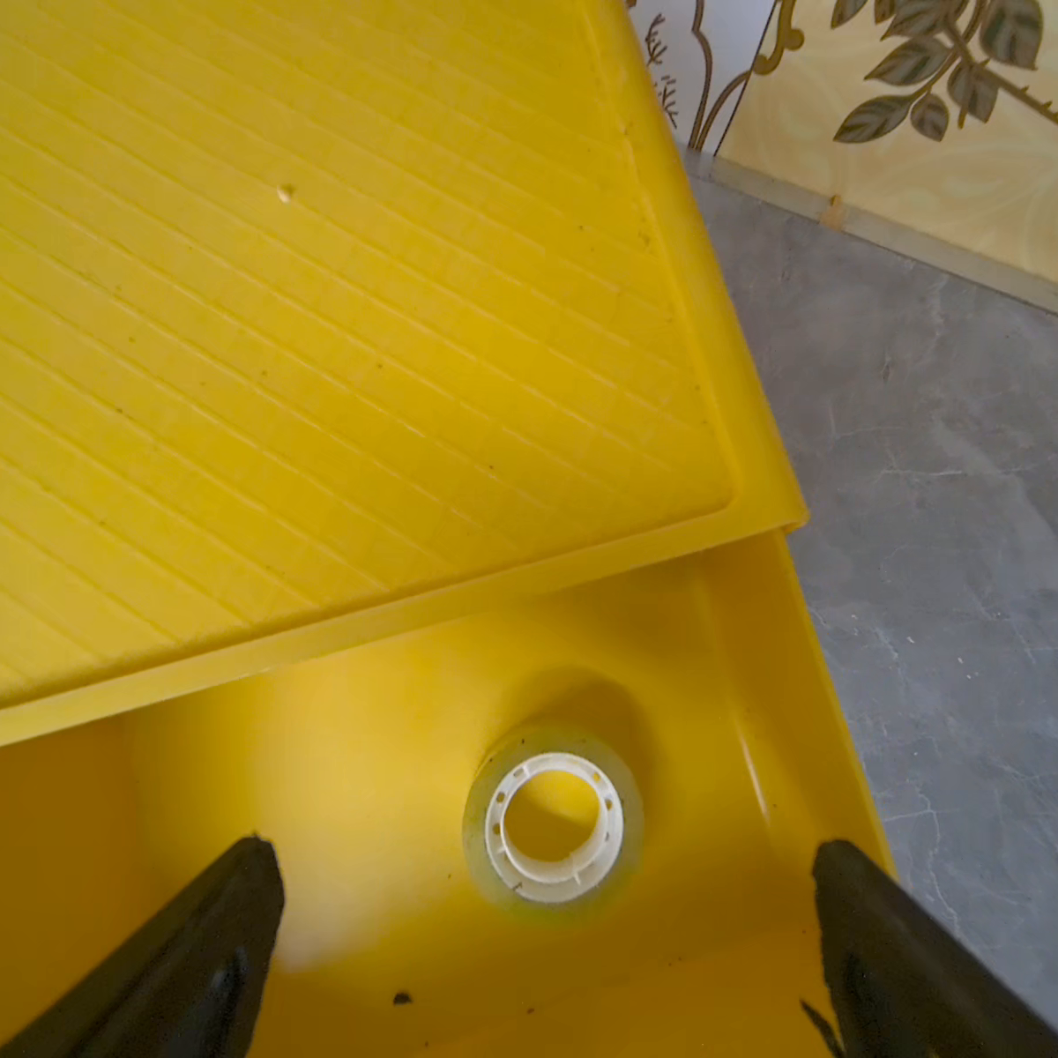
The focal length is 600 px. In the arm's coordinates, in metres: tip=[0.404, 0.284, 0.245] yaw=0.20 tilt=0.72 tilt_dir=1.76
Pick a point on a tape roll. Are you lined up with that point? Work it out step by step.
Tape roll: pixel (548, 887)
Where the gripper would land if lowered vertically: (535, 801)
Offset right in the image: about 0.004 m
Offset up in the image: about -0.018 m
Image right, in the arm's axes = (cos(yaw), sin(yaw)) = (cos(0.20), sin(0.20)) = (0.980, 0.199)
Image up, in the arm's axes = (-sin(yaw), cos(yaw)) = (-0.199, 0.980)
Move = offset right * image right + offset up * image up = 0.004 * (0.980, 0.199) + (-0.018) * (-0.199, 0.980) = (0.008, -0.017) m
Goal = tip + move = (0.404, 0.284) + (0.008, -0.017) = (0.412, 0.267) m
Distance to move = sqrt(0.008^2 + (-0.017)^2) = 0.019 m
Lined up (within 0.02 m)? 0.019 < 0.02, so yes
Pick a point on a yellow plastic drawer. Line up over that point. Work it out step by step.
Yellow plastic drawer: pixel (314, 376)
Where the gripper would land if lowered vertically: (535, 801)
Offset right in the image: about -0.047 m
Offset up in the image: about 0.085 m
Image right, in the arm's axes = (cos(yaw), sin(yaw)) = (cos(0.20), sin(0.20)) = (0.980, 0.199)
Image up, in the arm's axes = (-sin(yaw), cos(yaw)) = (-0.199, 0.980)
Move = offset right * image right + offset up * image up = -0.047 * (0.980, 0.199) + 0.085 * (-0.199, 0.980) = (-0.063, 0.074) m
Goal = tip + move = (0.404, 0.284) + (-0.063, 0.074) = (0.341, 0.358) m
Distance to move = sqrt((-0.063)^2 + 0.074^2) = 0.097 m
Lined up already (within 0.02 m)? 0.097 >= 0.02, so no
